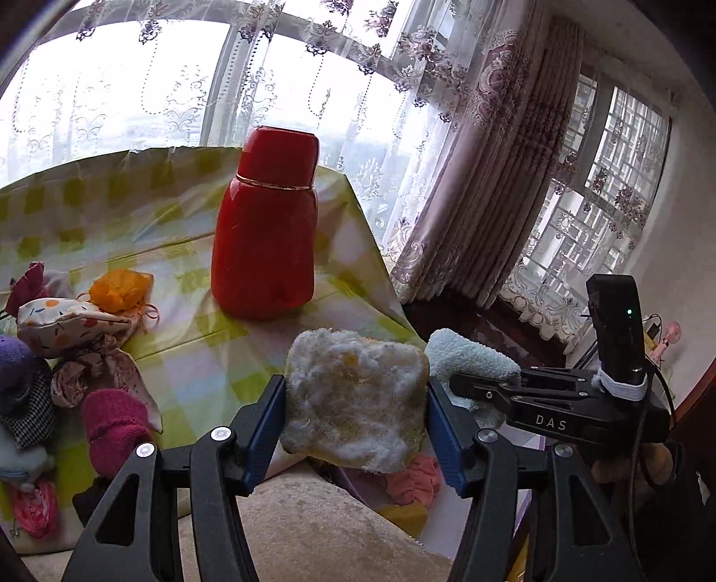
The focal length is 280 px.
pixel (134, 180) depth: 39.4 cm
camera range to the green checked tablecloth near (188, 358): 25.8 cm
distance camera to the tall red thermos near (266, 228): 27.0 cm
